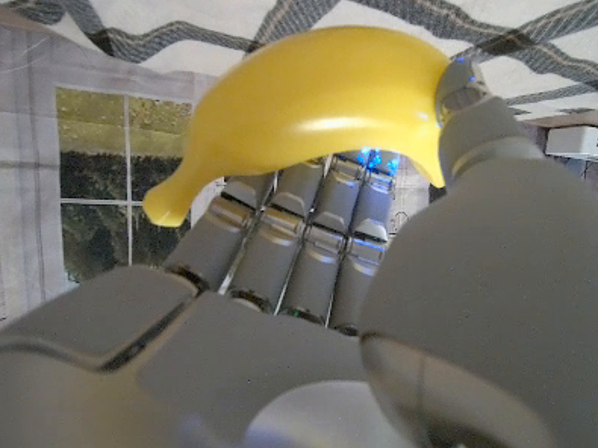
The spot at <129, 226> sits 47 cm from the camera.
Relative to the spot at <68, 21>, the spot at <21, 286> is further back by 12 cm.
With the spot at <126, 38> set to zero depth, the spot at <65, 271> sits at 15 cm.
